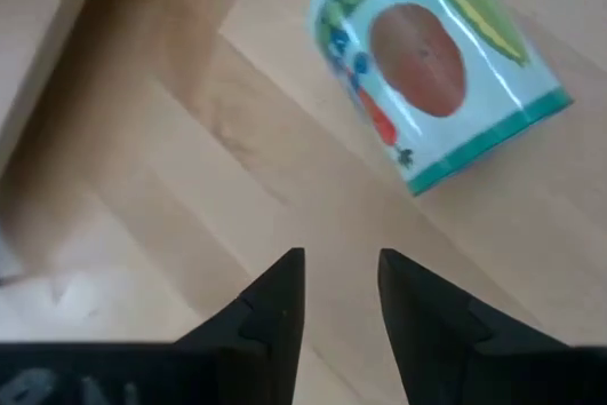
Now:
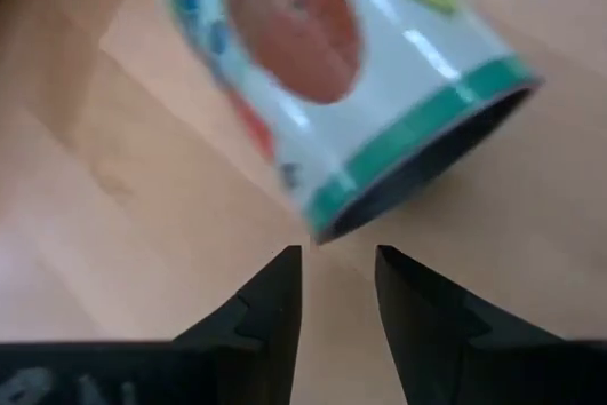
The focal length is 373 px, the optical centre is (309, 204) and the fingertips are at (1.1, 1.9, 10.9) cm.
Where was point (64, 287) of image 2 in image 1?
[197, 222]
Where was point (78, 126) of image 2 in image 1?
[201, 95]
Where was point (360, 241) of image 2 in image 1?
[436, 194]
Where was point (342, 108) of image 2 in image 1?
[450, 121]
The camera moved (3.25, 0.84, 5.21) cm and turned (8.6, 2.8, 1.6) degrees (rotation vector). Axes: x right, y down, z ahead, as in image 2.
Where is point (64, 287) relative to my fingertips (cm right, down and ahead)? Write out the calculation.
Same point in image 1: (197, 222)
Lens distortion: small
With the camera's turn undone = (197, 222) rotated by (-8.6, -2.8, -1.6) degrees = (176, 283)
Parallax in x = 176 - 64 = 112 px
Pixels from centre = 176 - 309 = -133 px
Depth = (focal length * move right - pixels from centre * move ahead) / parallax = (373 * 3.25 - (-133) * 5.21) / 112 = (1212.25 - (-692.93)) / 112 = 1905.18 / 112 = 17.0 cm
Right of the camera = (x - centre x) * depth / focal length = (64 - 309) * 17.0 / 373 = -11.2 cm
Down from the camera = (y - centre y) * depth / focal length = (287 - 204) * 17.0 / 373 = 3.8 cm
From the fingertips = (right, down, depth) - fingertips = (-11.2, 3.8, 17.0) - (1.1, 1.9, 10.9) = (-12.3, 1.9, 6.1) cm
Would closing now pinch that exact spot? no
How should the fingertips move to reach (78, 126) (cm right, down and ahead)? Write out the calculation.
Same point in image 1: (201, 95)
Lens distortion: small
With the camera's turn undone = (201, 95) rotated by (-8.6, -2.8, -1.6) degrees = (182, 156)
Parallax in x = 182 - 78 = 104 px
Pixels from centre = 182 - 309 = -127 px
Depth = (focal length * move right - pixels from centre * move ahead) / parallax = (373 * 3.25 - (-127) * 5.21) / 104 = (1212.25 - (-661.67)) / 104 = 1873.92 / 104 = 18.0 cm
Right of the camera: about -11.3 cm
Down from the camera: about -3.8 cm
From the fingertips = (right, down, depth) - fingertips = (-11.3, -3.8, 18.0) - (1.1, 1.9, 10.9) = (-12.4, -5.7, 7.1) cm
Would closing now pinch that exact spot? no
